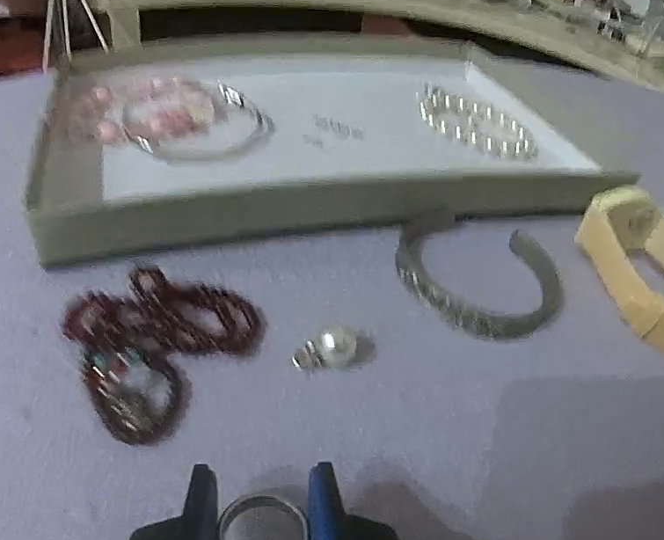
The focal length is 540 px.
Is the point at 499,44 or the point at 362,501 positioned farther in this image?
the point at 499,44

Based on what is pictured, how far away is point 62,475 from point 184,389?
46 mm

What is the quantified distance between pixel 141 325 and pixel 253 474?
66 millimetres

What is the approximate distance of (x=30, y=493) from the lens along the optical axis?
0.122 metres

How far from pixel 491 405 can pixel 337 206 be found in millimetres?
96

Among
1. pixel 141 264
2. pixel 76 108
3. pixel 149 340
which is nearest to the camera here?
pixel 149 340

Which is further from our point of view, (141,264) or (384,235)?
(384,235)

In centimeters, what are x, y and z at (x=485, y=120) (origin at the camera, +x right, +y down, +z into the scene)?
(10.3, -10.1, 34.2)

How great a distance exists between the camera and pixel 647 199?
0.721 ft

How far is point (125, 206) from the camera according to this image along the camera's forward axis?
0.598ft

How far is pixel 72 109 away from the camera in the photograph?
0.278 meters

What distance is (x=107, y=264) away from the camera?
0.640ft

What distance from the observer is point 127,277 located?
7.52 inches

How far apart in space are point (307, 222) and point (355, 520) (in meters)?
0.140

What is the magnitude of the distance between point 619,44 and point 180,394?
0.971 meters

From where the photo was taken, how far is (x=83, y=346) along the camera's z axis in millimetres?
164

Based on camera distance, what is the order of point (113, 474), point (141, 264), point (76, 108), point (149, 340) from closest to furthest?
point (113, 474) < point (149, 340) < point (141, 264) < point (76, 108)

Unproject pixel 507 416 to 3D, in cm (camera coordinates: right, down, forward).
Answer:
(5.8, 4.6, 16.5)

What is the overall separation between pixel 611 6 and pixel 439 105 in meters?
0.841

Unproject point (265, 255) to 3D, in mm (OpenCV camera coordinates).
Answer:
(-26, -6, 209)

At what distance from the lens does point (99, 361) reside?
0.158 m

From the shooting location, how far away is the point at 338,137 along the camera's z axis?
29.1 centimetres

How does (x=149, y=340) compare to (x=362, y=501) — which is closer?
(x=362, y=501)
